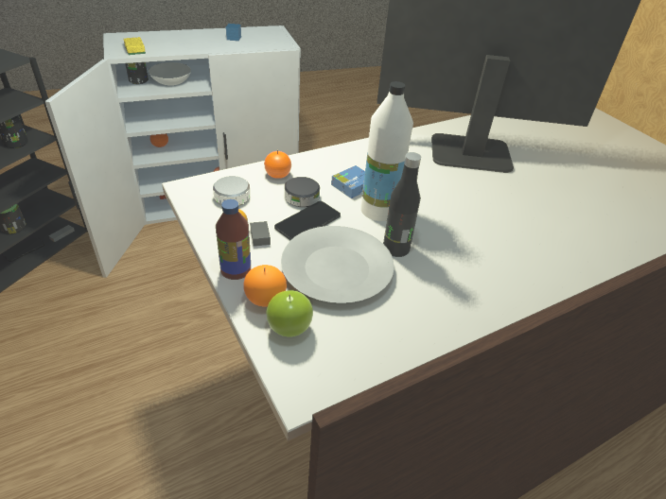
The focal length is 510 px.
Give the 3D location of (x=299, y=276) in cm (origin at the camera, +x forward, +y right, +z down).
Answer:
(102.0, -6.6, 5.3)

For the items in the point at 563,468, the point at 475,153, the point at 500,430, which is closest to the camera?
the point at 500,430

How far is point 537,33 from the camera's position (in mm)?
1213

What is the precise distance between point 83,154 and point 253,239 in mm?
1003

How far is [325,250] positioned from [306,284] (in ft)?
0.387

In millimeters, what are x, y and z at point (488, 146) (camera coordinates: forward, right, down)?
(1465, 447, -298)

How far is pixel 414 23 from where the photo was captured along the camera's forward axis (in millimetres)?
1231

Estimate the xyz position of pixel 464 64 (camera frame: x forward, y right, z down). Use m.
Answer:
(1.281, 0.332, -0.465)

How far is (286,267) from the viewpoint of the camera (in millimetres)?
1023

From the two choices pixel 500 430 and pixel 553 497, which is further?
pixel 553 497

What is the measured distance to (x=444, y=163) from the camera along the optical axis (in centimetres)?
138.0

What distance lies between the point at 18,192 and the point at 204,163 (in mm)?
767

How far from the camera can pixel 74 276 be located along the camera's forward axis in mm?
2030

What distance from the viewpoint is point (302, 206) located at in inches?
47.38

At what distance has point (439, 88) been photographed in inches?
52.30

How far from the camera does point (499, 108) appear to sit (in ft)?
4.412

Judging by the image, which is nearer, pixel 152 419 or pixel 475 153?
pixel 475 153

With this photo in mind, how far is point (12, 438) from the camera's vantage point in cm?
152.4

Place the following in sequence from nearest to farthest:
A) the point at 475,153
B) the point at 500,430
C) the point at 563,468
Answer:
the point at 500,430 < the point at 475,153 < the point at 563,468

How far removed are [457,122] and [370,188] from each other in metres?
0.597

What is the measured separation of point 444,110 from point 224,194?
2.061 feet

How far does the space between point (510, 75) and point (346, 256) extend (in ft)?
2.135
